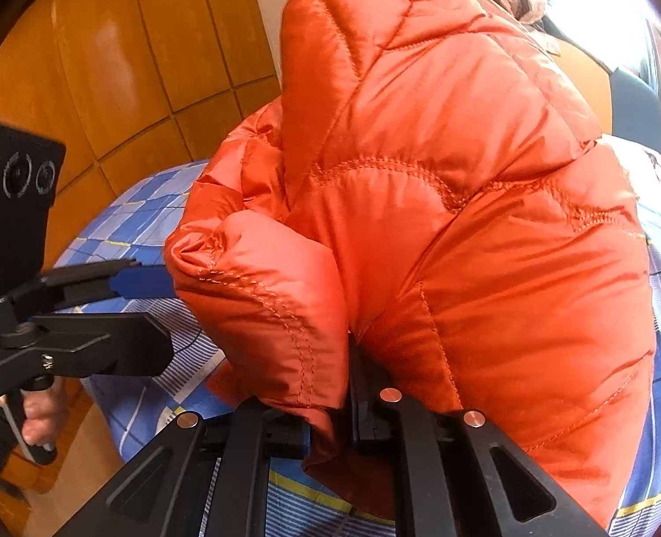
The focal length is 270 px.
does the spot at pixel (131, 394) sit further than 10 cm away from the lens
yep
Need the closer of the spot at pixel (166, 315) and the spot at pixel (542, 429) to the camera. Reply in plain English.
the spot at pixel (542, 429)
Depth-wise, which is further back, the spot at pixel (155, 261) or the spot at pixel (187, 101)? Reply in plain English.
It's the spot at pixel (187, 101).
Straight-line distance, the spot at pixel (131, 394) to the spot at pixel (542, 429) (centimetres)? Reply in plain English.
Around 30.7 cm.
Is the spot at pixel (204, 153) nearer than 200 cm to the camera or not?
yep
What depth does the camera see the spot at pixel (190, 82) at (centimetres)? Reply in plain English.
About 86.2 cm from the camera.
